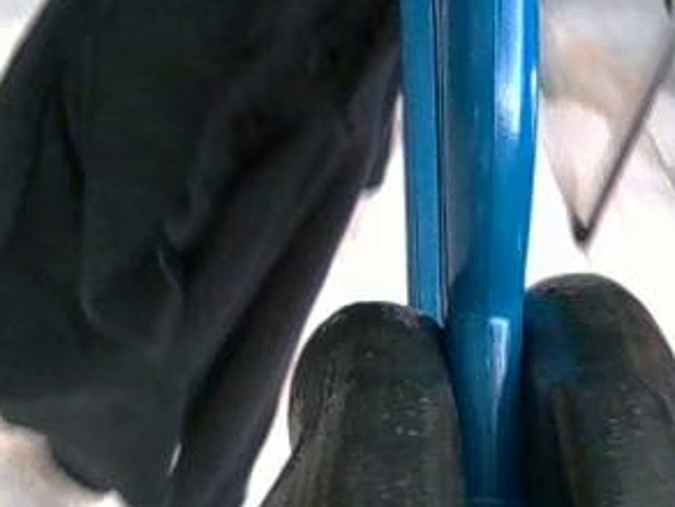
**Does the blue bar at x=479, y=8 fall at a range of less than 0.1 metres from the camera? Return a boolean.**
true

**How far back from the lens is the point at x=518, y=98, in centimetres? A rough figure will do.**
around 9 centimetres

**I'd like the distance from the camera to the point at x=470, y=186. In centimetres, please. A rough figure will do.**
around 9 centimetres

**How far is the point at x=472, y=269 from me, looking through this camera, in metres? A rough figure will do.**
around 0.08 metres

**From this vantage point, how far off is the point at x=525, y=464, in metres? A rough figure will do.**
around 0.08 metres

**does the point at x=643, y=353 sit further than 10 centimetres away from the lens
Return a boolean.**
false

